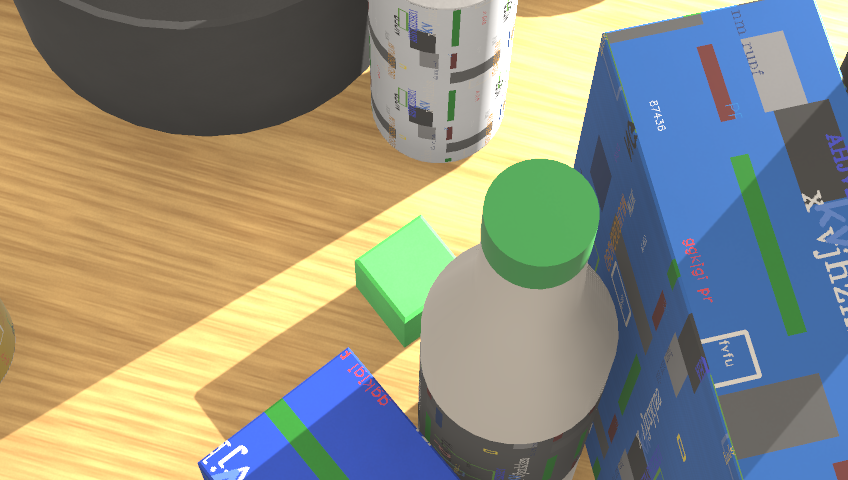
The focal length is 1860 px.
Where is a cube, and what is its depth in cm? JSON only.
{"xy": [402, 276], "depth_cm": 68.5}
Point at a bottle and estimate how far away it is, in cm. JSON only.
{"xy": [519, 333], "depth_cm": 52.1}
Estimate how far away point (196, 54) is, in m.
0.669
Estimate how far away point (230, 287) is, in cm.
71.5
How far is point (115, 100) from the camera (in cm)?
72.3
